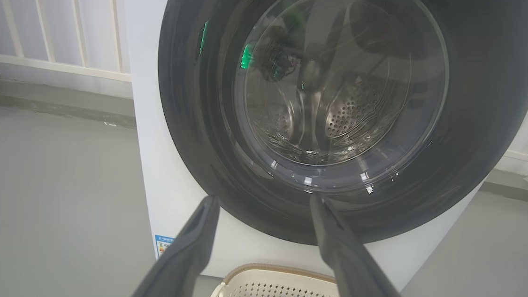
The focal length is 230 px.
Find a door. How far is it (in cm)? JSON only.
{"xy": [196, 135], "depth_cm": 34.4}
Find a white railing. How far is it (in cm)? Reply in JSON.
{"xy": [49, 63], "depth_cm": 118.1}
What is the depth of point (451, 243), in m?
0.861
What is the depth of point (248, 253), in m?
0.504
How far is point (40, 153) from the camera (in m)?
0.923
